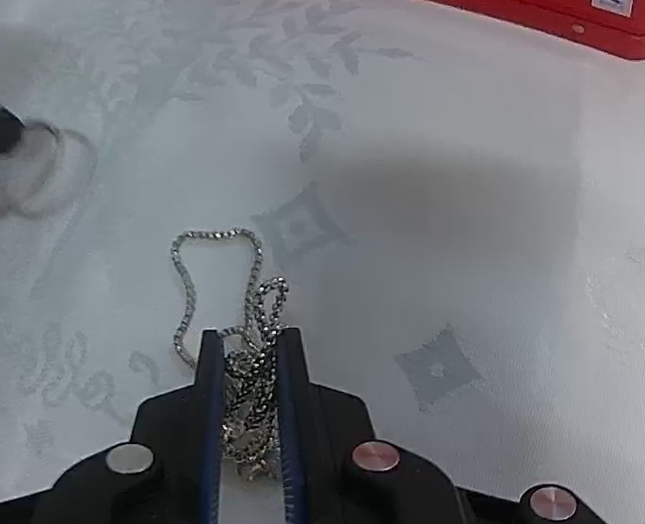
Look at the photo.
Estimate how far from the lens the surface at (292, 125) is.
0.204m
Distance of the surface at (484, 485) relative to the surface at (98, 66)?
0.237m
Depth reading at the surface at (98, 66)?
0.247m
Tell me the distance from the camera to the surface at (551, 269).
0.160m
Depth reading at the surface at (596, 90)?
0.181m
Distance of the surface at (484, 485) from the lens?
0.140m
